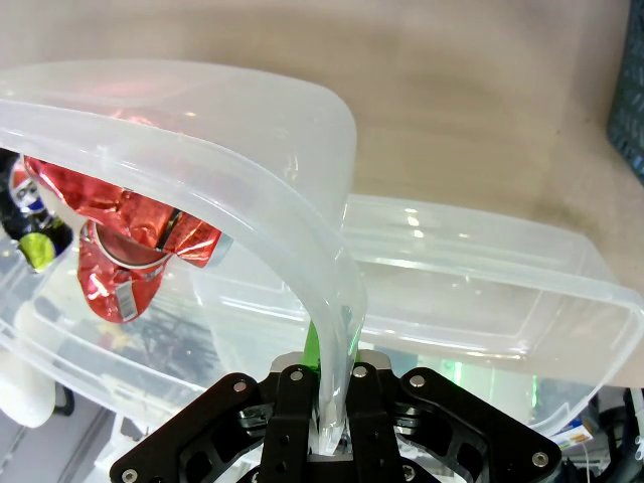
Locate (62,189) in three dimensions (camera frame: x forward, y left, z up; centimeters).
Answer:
(14.1, 12.3, 2.8)

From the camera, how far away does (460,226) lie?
28.0cm

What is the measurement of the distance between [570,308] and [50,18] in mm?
602

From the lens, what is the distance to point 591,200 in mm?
233

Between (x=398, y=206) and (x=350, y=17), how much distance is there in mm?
149

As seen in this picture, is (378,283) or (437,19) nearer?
(437,19)

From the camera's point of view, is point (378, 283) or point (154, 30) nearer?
point (154, 30)

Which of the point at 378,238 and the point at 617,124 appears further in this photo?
the point at 378,238

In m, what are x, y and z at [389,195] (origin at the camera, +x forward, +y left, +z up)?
(0.283, -0.053, 0.042)

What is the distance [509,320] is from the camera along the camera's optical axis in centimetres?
32.6

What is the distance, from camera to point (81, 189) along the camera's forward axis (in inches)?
5.61

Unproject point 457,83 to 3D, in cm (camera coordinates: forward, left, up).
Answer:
(21.7, -9.0, 11.1)

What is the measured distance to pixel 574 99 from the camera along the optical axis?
195 millimetres

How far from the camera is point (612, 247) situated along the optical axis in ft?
0.813

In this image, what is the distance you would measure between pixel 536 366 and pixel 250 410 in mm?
378

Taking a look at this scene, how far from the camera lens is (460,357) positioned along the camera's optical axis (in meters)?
0.375

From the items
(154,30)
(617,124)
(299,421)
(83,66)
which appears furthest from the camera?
(83,66)

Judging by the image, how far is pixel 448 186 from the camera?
10.44 inches

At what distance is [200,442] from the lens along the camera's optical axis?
8.7 cm

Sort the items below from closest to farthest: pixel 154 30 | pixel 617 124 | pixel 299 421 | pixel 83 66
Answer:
1. pixel 299 421
2. pixel 617 124
3. pixel 154 30
4. pixel 83 66

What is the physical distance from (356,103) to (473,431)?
0.222 m

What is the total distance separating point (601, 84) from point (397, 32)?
0.148 metres

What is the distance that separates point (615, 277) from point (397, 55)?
0.899 feet
